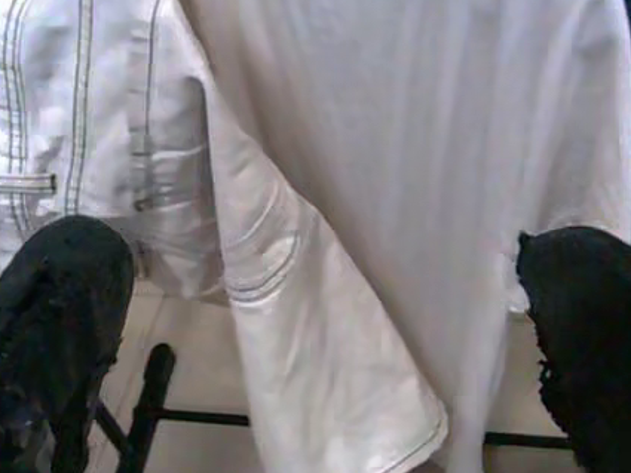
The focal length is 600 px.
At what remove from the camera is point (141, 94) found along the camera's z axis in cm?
27.3

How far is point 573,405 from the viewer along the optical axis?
0.292 ft

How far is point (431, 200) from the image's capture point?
1.274 ft

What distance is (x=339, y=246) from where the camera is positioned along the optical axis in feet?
1.251

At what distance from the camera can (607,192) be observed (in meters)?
0.273

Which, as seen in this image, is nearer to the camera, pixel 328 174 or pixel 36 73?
pixel 36 73

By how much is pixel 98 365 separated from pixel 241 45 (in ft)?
1.330

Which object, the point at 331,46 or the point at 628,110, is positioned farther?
the point at 331,46

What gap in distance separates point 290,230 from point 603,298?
25.3 cm

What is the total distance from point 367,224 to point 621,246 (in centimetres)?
38.0

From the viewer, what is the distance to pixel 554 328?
9.3 centimetres

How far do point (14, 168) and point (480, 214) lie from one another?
265 mm

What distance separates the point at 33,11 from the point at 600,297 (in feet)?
0.942

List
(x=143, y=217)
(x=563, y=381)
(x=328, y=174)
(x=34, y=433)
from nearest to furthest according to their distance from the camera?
(x=34, y=433), (x=563, y=381), (x=143, y=217), (x=328, y=174)

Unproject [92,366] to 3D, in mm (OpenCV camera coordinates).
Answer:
(-30, 18, 82)

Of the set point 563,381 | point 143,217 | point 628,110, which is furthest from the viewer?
point 143,217

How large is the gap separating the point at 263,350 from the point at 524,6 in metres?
0.224

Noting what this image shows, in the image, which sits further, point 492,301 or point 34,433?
point 492,301

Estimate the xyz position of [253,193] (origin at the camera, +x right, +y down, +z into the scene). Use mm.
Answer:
(-31, -22, 296)

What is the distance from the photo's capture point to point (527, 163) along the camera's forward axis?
0.298 meters

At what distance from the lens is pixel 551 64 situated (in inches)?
10.12

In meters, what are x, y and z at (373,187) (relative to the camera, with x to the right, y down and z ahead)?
(0.042, -0.036, 0.432)

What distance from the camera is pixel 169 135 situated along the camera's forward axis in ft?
0.933
